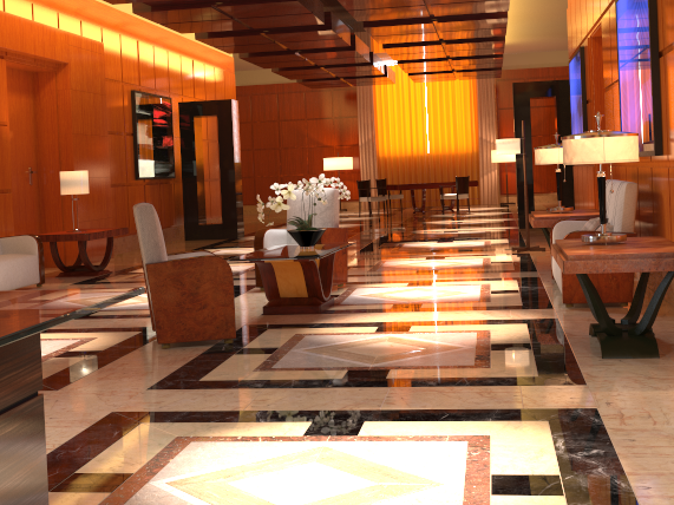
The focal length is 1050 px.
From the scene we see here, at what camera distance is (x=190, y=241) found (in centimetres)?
1857

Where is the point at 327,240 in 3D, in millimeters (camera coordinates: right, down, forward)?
(-90, -119, 9819)

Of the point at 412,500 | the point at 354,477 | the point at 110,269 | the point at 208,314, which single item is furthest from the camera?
the point at 110,269

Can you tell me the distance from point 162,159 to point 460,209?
11.0 m

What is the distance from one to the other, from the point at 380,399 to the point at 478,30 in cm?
1240

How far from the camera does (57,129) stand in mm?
13890

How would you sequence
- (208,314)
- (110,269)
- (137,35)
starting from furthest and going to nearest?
(137,35)
(110,269)
(208,314)

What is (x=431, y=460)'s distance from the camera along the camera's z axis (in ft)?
13.3

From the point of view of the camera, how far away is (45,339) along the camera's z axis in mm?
7603

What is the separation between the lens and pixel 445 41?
60.4 ft

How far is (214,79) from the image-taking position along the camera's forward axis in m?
21.8

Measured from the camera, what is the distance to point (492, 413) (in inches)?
188

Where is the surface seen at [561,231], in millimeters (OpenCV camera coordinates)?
(2043, -192, 9588)

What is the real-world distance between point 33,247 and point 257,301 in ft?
10.8

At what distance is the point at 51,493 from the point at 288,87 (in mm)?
26771

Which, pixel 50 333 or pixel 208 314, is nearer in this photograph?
pixel 208 314

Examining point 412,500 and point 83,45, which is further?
point 83,45

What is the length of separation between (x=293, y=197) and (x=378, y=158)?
21205mm

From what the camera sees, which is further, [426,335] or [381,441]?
[426,335]

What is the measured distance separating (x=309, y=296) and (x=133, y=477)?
4.53m

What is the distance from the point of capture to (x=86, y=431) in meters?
4.76

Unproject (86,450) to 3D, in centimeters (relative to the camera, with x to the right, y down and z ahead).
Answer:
(-105, 83, 443)

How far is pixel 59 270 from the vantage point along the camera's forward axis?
13.5 m
